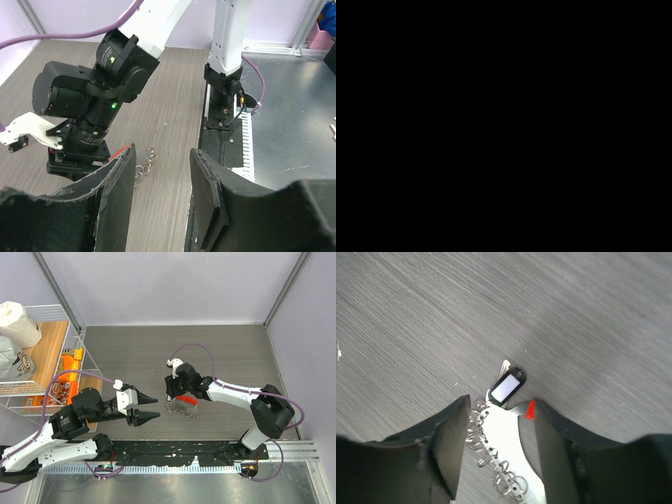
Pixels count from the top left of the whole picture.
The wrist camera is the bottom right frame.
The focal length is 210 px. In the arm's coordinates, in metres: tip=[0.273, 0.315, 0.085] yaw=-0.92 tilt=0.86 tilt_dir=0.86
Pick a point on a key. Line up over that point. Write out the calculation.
Key: at (508, 387)
Spot straight below the gripper: (517, 392)
Error right in the image ≈ -0.009 m
Error up in the image ≈ 0.006 m
Image right, in the arm's axes = (cos(yaw), sin(yaw)) = (cos(-0.92), sin(-0.92)) = (0.606, -0.796)
Image up, in the arm's axes = (-sin(yaw), cos(yaw)) = (0.796, 0.606)
Move = error right × image right + error up × image up = -0.009 × (0.606, -0.796) + 0.006 × (0.796, 0.606) = (-0.001, 0.011) m
Target = tip + move = (0.273, 0.315) + (-0.001, 0.011) = (0.272, 0.326) m
Distance to move = √((-0.001)² + 0.011²) = 0.011 m
Lined up to begin with (within 0.02 m)? 0.011 < 0.02, so yes
